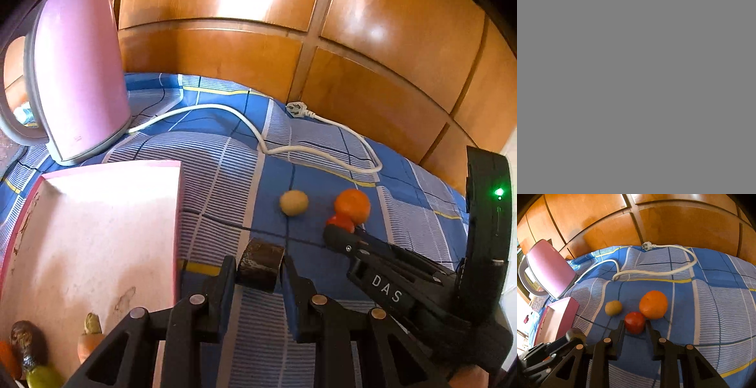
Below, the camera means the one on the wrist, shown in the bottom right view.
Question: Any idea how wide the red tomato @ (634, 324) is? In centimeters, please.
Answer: approximately 2.7 centimeters

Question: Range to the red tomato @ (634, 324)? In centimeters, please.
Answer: approximately 11.2 centimeters

